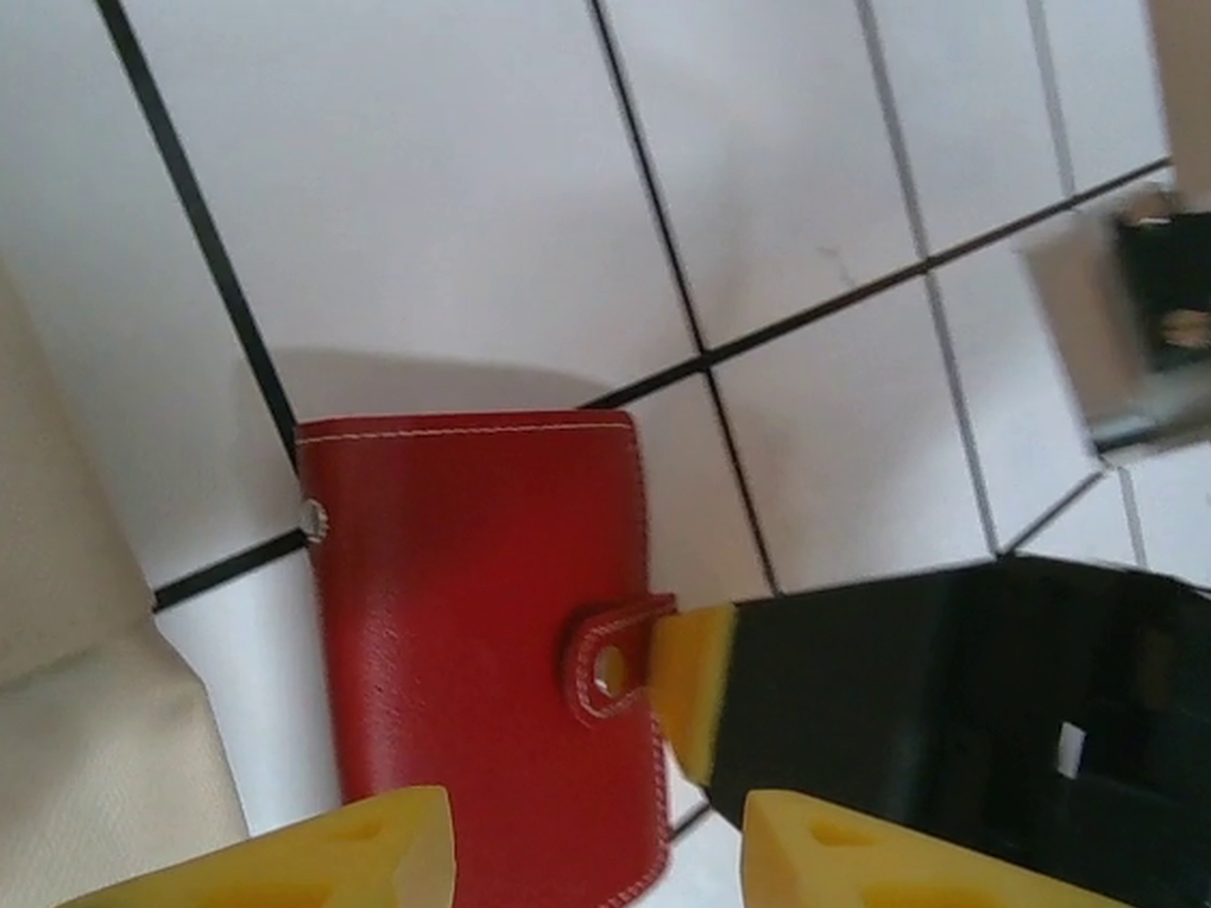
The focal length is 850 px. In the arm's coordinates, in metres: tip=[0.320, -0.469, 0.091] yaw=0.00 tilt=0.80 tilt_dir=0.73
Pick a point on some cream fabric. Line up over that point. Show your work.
Cream fabric: pixel (65, 759)
Where the gripper would land: (389, 737)
Error right in the image ≈ -0.045 m
Error up in the image ≈ 0.002 m
Image right, in the arm's axes = (cos(yaw), sin(yaw)) = (cos(0.00), sin(0.00)) = (1.000, 0.000)
Image up, in the arm's axes = (-sin(yaw), cos(yaw)) = (0.000, 1.000)
Move = error right × image right + error up × image up = -0.045 × (1.000, 0.000) + 0.002 × (0.000, 1.000) = (-0.045, 0.002) m
Goal = tip + move = (0.320, -0.469) + (-0.045, 0.002) = (0.275, -0.467) m
Length of the move = √((-0.045)² + 0.002²) = 0.045 m
Already lined up (within 0.02 m)? 0.045 ≥ 0.02, so no
